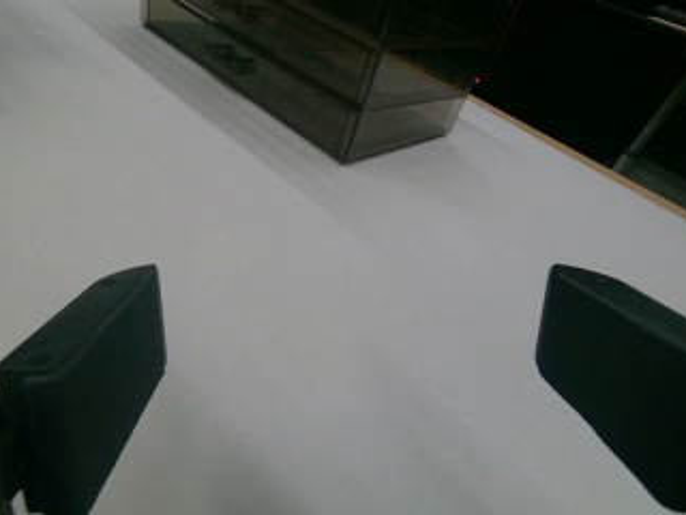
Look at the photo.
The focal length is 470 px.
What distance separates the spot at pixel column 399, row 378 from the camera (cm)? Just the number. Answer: 17.0
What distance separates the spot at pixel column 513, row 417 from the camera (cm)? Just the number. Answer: 17.2
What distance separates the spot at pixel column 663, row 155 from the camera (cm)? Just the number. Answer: 154.5
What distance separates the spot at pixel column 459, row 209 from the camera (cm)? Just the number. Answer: 28.8
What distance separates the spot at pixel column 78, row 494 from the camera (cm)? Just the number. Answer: 6.0
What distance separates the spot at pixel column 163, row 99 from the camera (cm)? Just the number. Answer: 28.4
